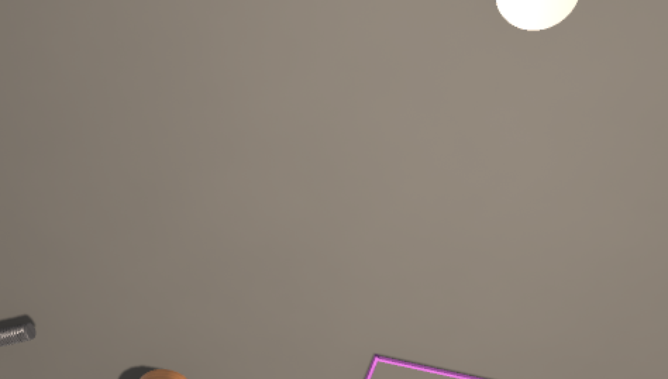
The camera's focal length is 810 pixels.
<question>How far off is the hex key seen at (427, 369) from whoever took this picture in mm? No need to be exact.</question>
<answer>462mm.</answer>
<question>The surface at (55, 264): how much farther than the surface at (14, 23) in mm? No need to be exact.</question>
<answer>68mm.</answer>
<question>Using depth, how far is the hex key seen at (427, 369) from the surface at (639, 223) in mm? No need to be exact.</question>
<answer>144mm.</answer>
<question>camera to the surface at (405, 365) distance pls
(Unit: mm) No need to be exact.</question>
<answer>461mm.</answer>
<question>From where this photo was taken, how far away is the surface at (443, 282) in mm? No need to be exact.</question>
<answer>433mm.</answer>
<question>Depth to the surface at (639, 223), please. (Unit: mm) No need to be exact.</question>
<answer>409mm.</answer>
